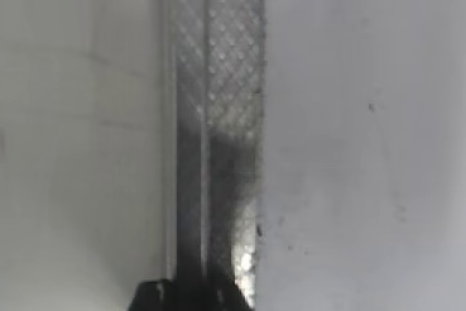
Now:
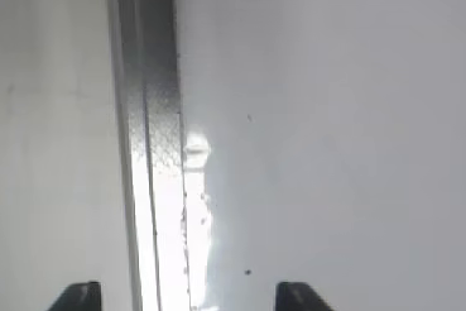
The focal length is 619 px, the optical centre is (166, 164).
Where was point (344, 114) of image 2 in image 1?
out of view
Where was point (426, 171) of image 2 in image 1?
out of view
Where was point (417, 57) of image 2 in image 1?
out of view
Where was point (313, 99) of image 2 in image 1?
out of view
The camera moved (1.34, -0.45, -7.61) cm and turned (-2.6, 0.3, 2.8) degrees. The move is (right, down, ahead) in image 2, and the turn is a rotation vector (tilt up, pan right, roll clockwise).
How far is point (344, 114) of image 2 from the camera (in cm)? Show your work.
In image 1: out of view, so can't triangulate
Depth by eye ≈ 19.4 cm
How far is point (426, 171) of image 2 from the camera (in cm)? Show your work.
In image 1: out of view, so can't triangulate
Depth by eye ≈ 20.4 cm
